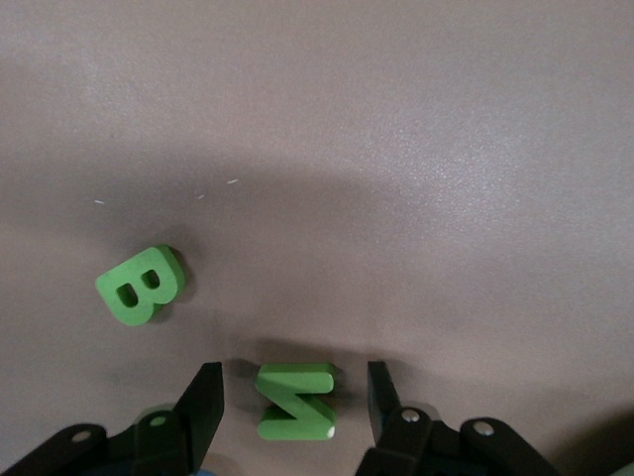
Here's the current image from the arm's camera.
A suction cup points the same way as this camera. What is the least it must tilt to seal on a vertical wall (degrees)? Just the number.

82

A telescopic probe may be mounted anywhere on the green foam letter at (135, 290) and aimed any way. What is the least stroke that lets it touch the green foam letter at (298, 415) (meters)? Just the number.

0.044

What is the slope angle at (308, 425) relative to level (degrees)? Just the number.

3

